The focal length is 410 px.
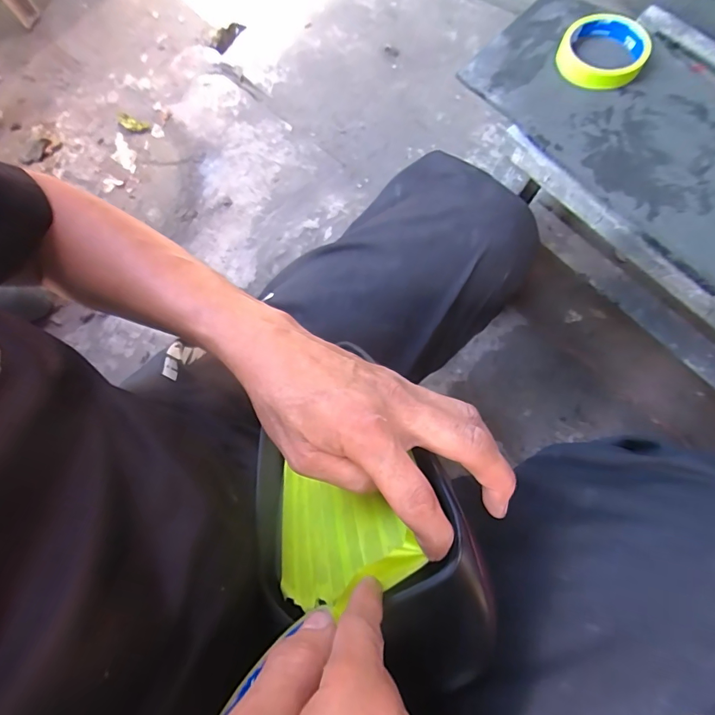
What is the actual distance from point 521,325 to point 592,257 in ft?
0.493

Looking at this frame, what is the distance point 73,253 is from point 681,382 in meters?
0.849

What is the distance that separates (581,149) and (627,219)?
0.289 feet

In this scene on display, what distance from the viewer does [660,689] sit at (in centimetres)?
25.1

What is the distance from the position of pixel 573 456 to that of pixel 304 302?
25.8cm

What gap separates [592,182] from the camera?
1.365ft

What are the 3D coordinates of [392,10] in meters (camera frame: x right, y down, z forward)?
(0.077, -0.774, 0.936)

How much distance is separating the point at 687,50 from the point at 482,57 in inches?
8.95

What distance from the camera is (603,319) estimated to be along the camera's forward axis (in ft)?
2.406

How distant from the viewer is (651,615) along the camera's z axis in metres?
0.247

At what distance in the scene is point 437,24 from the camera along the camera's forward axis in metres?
0.903

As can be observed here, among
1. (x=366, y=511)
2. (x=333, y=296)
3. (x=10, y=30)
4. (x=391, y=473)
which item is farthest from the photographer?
(x=10, y=30)

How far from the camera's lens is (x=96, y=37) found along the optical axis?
105.8 cm

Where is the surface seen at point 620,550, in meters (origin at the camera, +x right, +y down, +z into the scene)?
(0.168, 0.124, 0.265)

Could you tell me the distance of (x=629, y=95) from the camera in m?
0.455

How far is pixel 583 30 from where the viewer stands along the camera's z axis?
18.32 inches

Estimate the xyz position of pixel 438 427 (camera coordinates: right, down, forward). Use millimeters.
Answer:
(43, 37, 218)

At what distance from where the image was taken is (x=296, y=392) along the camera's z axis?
0.739 feet

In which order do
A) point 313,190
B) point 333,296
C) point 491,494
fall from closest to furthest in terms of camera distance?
point 491,494
point 333,296
point 313,190

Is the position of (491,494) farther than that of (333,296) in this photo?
No

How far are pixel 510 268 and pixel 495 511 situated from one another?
226 millimetres

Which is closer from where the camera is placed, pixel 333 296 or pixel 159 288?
pixel 159 288

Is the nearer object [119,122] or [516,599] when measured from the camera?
[516,599]
